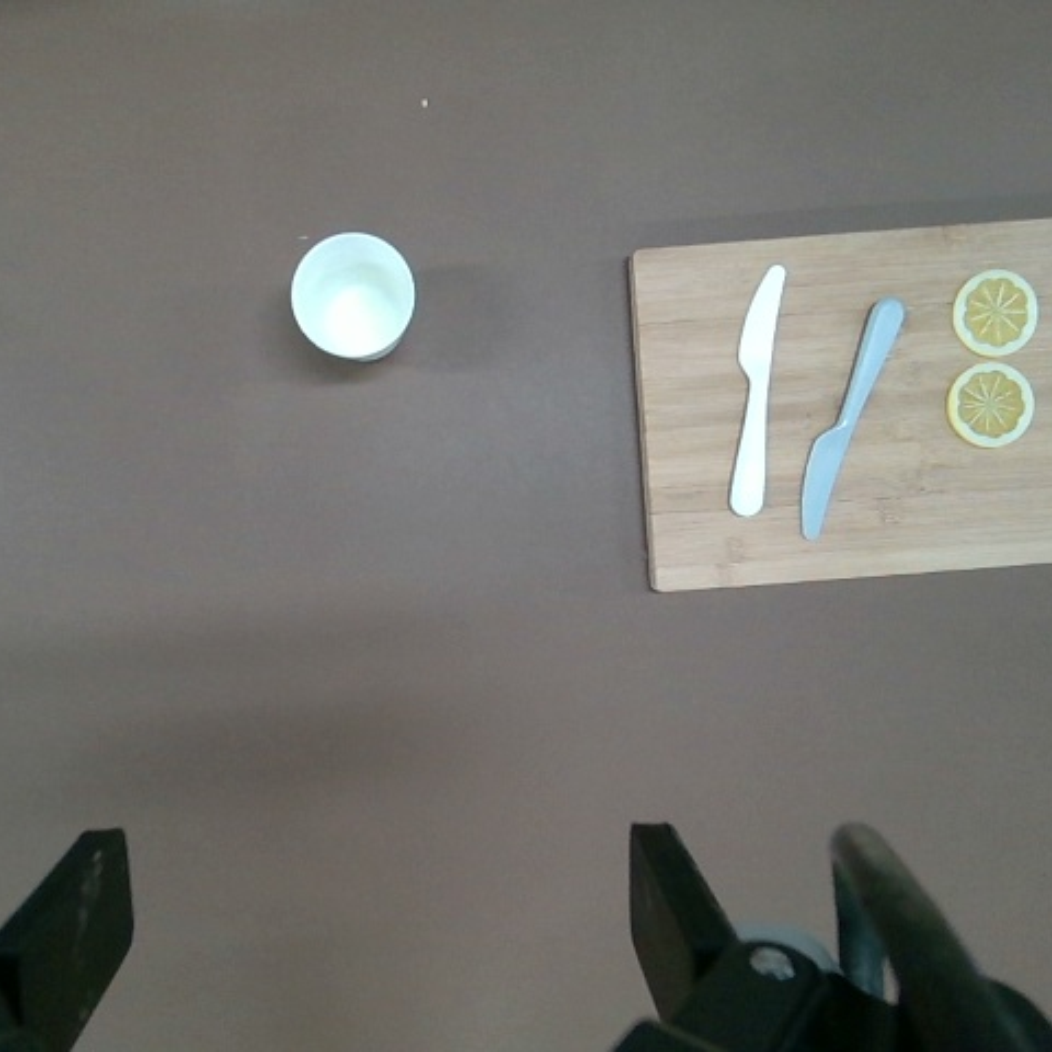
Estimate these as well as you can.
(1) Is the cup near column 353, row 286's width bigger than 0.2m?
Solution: No.
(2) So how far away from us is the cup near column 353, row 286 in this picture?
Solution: Close to 0.548m.
